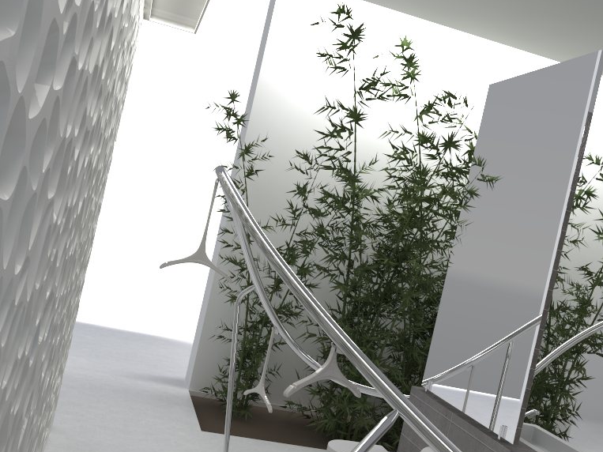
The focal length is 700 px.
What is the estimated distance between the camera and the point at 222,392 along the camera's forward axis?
21.6 feet

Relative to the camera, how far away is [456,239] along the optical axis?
4.48m

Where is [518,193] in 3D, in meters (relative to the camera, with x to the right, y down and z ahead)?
(1.20, -0.18, 3.89)

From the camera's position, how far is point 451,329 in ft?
14.0

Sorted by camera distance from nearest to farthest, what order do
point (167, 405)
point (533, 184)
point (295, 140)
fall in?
point (533, 184) < point (167, 405) < point (295, 140)

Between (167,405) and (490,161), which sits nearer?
(490,161)

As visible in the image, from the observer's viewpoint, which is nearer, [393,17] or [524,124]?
[524,124]

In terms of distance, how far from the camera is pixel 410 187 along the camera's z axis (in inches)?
276

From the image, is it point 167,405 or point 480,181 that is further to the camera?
point 167,405

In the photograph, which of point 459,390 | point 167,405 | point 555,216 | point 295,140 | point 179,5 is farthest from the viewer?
point 295,140

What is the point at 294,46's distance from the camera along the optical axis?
23.7ft

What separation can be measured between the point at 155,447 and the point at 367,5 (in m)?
4.88

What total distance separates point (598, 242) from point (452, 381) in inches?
191

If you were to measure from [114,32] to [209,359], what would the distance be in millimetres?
4967

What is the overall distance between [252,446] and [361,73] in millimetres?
3951

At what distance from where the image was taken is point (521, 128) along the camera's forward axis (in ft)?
13.2

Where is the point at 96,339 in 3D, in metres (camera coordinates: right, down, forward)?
(-2.51, 1.39, 8.53)

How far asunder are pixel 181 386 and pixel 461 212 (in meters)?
3.94

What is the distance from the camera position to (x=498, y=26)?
6.32 metres

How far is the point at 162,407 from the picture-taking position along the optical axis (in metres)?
6.29

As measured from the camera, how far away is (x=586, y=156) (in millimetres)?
7524

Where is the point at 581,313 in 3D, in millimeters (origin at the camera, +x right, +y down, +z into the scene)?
(2771, 866, 6975)

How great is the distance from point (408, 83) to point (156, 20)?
10.5 feet
